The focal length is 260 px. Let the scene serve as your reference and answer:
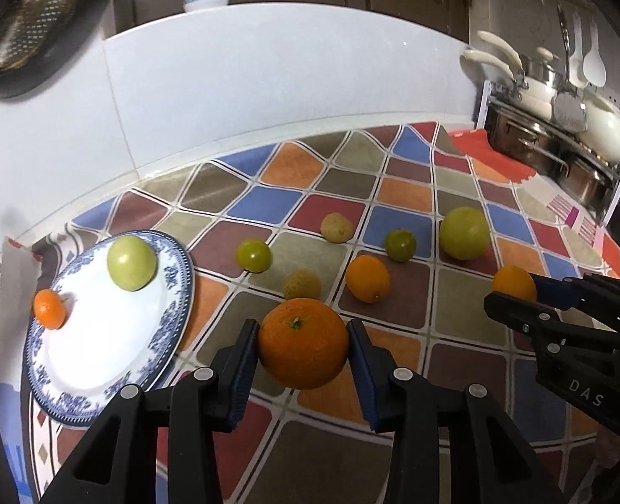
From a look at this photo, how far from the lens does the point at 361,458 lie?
0.350 feet

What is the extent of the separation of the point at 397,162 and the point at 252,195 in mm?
226

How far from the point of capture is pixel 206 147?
0.30 m

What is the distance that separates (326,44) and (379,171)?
20.2 centimetres

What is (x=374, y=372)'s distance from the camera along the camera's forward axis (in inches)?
3.08

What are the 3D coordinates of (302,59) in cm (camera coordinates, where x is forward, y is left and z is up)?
(27.6, 0.9, 26.0)

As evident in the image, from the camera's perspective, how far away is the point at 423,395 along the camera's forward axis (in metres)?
0.06

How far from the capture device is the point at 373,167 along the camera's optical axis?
13.90 inches

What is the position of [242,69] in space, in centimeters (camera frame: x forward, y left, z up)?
(25.4, 8.1, 22.7)

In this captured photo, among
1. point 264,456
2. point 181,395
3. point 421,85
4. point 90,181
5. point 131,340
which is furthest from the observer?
point 421,85

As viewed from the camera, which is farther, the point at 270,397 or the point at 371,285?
the point at 371,285

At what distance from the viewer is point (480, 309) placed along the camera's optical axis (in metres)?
0.17

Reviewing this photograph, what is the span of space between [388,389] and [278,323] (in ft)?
0.16

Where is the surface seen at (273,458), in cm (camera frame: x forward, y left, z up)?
(10.8, 2.0, -11.4)

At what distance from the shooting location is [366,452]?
109mm

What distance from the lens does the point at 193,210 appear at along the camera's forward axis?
0.941ft

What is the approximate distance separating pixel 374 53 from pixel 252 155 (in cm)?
25.8

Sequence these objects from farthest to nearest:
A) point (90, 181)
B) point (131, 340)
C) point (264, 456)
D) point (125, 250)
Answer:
point (90, 181) > point (125, 250) > point (131, 340) > point (264, 456)

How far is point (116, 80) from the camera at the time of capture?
181mm

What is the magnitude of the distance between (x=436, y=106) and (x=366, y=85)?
0.20 m

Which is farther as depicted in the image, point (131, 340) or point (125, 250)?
point (125, 250)

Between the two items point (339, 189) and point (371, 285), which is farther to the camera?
point (339, 189)

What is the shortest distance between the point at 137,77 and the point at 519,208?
53.2cm
